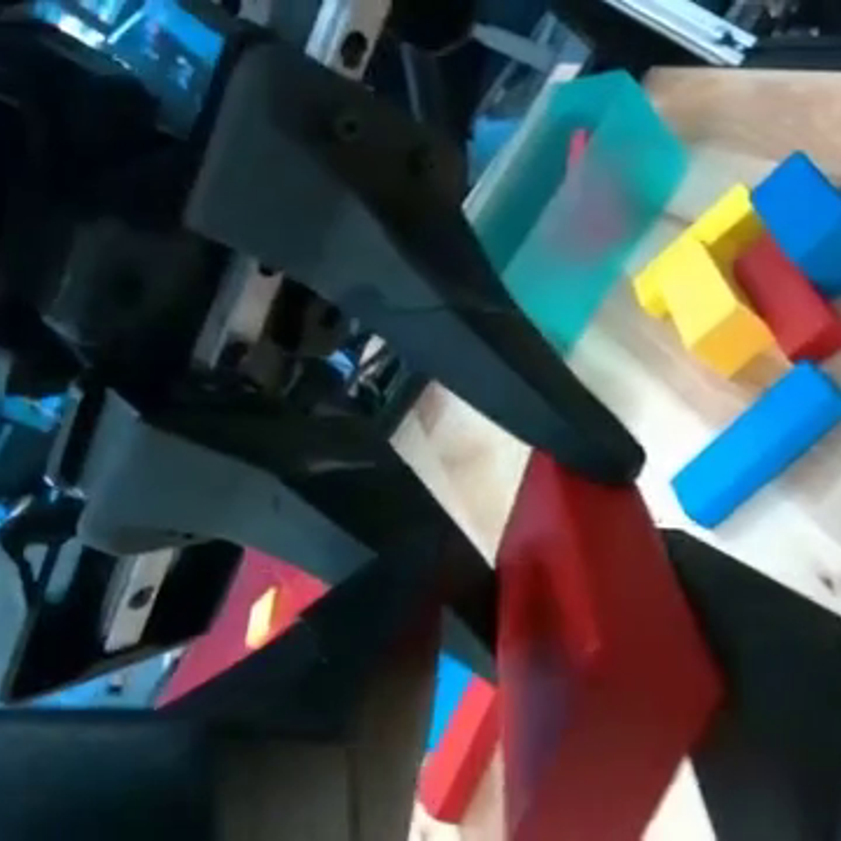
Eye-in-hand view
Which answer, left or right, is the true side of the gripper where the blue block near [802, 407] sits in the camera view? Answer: right
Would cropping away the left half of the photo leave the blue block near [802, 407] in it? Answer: yes
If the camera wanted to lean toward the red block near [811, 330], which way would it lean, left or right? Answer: right
